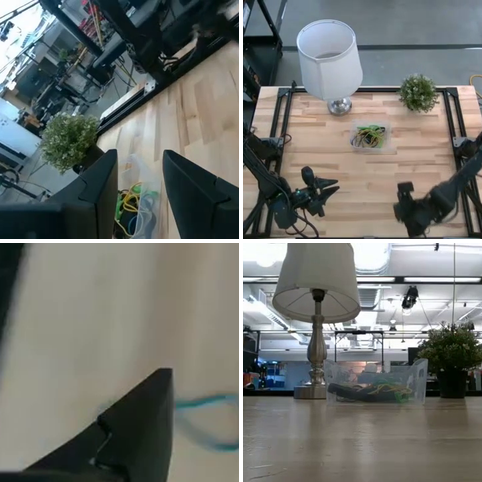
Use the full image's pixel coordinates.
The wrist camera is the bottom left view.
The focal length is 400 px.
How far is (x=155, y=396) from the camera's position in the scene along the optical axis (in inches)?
3.43

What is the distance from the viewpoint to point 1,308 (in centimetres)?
23.3

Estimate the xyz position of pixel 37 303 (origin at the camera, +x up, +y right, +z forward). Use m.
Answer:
(0.033, -0.044, 0.231)

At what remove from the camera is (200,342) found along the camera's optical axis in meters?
0.220

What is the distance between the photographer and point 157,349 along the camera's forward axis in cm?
22.3

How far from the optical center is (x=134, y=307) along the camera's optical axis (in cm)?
22.5

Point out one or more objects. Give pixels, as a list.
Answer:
- loose teal rubber band (216, 416)

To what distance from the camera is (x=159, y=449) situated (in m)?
0.085

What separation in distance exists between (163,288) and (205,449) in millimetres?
92

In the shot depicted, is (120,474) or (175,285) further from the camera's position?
(175,285)

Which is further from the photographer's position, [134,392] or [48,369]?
[48,369]

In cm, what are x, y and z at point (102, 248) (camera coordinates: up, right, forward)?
(6.5, -0.9, 22.9)

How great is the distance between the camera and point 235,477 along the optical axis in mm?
215

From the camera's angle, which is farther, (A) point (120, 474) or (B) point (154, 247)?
(B) point (154, 247)

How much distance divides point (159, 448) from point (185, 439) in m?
0.139

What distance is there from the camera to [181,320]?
0.222 metres

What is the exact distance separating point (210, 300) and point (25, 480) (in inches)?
7.76

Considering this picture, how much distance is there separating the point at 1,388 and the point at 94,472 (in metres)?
0.181
